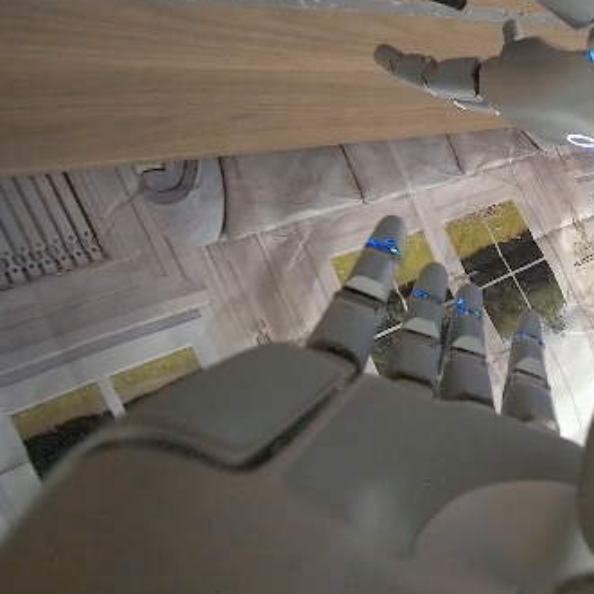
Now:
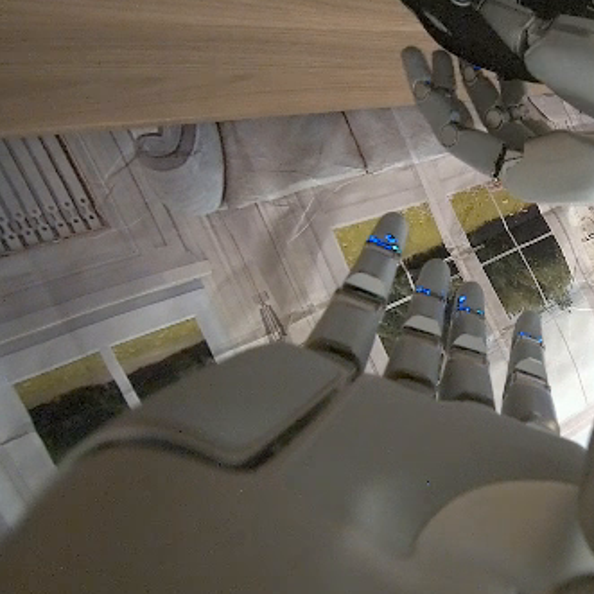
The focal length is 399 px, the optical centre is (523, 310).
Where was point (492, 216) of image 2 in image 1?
[486, 242]
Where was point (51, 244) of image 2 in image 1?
[53, 277]
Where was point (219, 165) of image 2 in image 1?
[220, 198]
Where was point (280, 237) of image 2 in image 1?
[278, 267]
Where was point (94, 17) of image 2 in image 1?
[104, 65]
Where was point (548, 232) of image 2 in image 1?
[541, 257]
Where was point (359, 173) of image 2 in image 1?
[356, 203]
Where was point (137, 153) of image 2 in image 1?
[140, 188]
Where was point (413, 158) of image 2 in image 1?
[409, 188]
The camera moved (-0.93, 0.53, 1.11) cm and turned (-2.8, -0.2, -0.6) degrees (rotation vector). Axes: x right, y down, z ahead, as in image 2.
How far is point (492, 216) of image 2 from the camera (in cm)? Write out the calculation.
Same point in image 1: (486, 242)
Lens distortion: small, but non-square pixels can throw off triangulation
Depth by eye ≈ 70.0 cm
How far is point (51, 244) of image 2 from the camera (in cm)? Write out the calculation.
Same point in image 1: (53, 277)
Lens distortion: small
With the camera's turn undone = (53, 277) rotated by (2.8, 0.2, 0.6) degrees = (54, 253)
Parallax in y = 253 - 244 = 9 px, too small to triangulate
Depth by eye ≈ 44.5 cm
